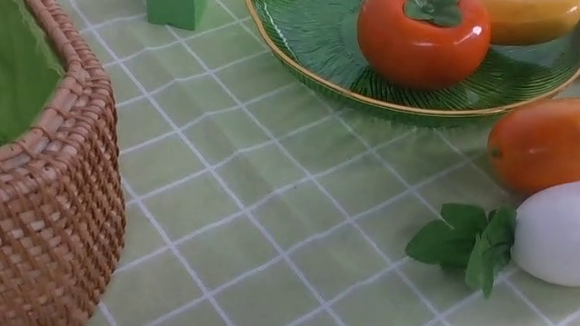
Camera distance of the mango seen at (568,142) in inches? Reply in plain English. It's 17.1 inches away.
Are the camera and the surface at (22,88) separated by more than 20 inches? no
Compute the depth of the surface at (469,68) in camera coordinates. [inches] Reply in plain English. About 19.9 inches.
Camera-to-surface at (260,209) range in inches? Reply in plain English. 17.9 inches or so.
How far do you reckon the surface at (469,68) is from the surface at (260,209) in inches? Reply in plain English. Roughly 6.4 inches in a straight line.
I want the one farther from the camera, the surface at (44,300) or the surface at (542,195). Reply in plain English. The surface at (542,195) is farther.
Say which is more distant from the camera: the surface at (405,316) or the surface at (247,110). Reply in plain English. My answer is the surface at (247,110).
